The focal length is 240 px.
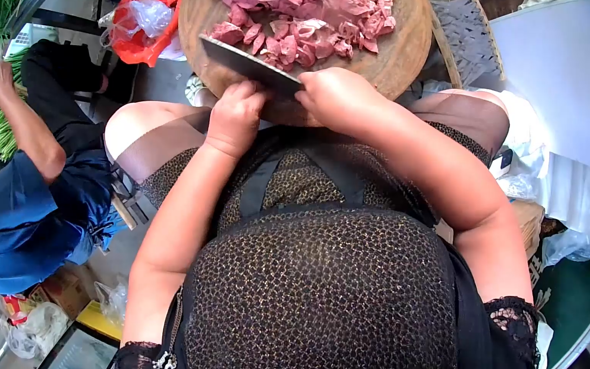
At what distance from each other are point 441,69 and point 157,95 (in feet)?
3.30

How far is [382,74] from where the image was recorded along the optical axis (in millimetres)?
350

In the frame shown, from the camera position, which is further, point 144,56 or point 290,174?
point 144,56

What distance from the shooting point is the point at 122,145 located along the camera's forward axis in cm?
29.4

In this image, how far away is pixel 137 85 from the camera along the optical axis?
0.68 meters

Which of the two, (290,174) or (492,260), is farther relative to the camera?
(290,174)

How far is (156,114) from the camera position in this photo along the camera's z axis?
1.054 feet

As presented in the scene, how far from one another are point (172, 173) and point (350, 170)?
0.27 m

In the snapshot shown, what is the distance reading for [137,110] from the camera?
305 millimetres

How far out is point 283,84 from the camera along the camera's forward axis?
0.35 metres

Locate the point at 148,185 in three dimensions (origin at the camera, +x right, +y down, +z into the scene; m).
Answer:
(-0.234, 0.005, 0.324)

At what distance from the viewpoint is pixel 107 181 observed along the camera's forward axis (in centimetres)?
47.9

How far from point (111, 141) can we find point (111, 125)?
0.03 metres

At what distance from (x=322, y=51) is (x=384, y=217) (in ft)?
0.90

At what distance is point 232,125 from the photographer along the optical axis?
30.6 cm

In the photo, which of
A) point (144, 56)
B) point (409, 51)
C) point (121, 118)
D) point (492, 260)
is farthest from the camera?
point (144, 56)

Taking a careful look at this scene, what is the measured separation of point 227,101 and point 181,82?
559 mm

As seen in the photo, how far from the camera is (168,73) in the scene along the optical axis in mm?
676

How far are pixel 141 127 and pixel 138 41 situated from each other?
1.495 ft

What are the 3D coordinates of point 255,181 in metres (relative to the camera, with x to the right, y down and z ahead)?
(-0.054, -0.003, 0.321)

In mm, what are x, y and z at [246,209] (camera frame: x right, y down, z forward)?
(-61, 32, 293)

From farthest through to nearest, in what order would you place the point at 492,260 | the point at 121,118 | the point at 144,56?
the point at 144,56, the point at 121,118, the point at 492,260
